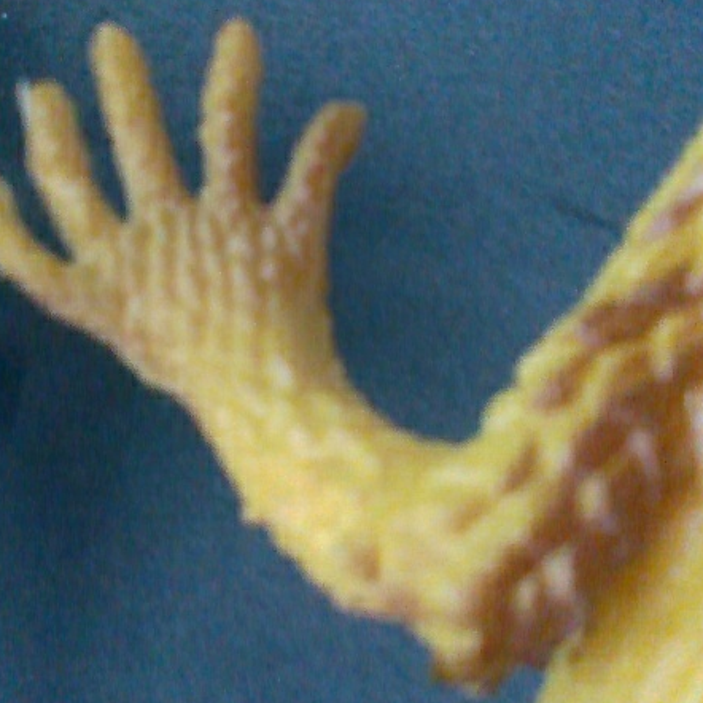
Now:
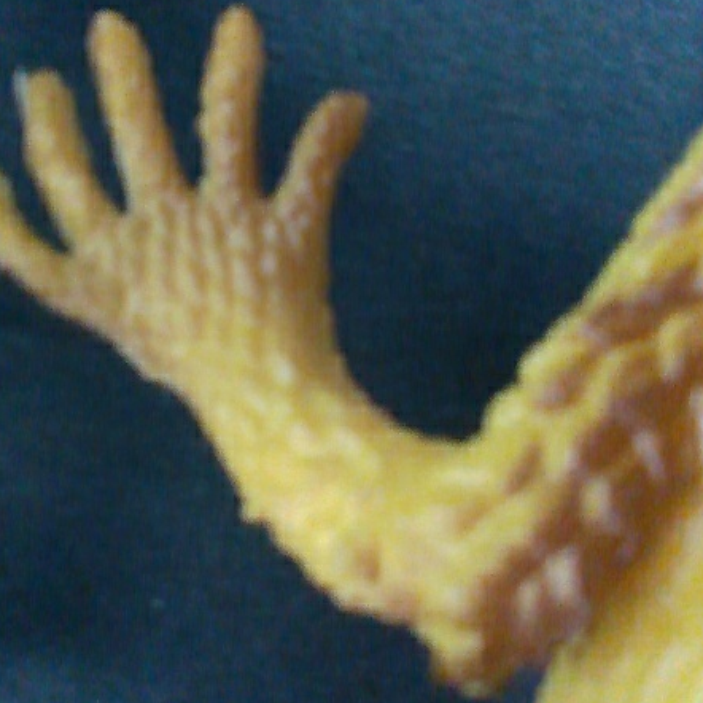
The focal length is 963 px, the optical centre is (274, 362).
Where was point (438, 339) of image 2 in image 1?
[373, 168]
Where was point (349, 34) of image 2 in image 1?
[333, 1]
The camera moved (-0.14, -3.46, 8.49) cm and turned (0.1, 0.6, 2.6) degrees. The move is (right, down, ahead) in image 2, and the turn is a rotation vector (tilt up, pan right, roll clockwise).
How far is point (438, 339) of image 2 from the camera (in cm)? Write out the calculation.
In image 1: (373, 168)
Lens distortion: small
With the camera's turn undone = (373, 168) rotated by (-0.1, -0.6, -2.6) degrees = (354, 166)
Parallax in y = 166 - 339 = -173 px
Pixels from centre = 166 - 362 = -196 px
Depth = (focal length * move down - pixels from centre * move ahead) / parallax = (963 * (-3.46) - (-196) * 8.49) / (-173) = (-3331.98 - (-1664.04)) / (-173) = -1667.94 / (-173) = 9.6 cm
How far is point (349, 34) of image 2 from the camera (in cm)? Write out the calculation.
In image 1: (333, 1)
Lens distortion: small
With the camera's turn undone = (333, 1) rotated by (-0.1, -0.6, -2.6) degrees = (306, 1)
Parallax in x = 306 - 349 = -43 px
Pixels from centre = 306 - 274 = 32 px
Depth = (focal length * move right - pixels from centre * move ahead) / parallax = (963 * (-0.14) - 32 * 8.49) / (-43) = (-134.82 - 271.68) / (-43) = -406.5 / (-43) = 9.5 cm
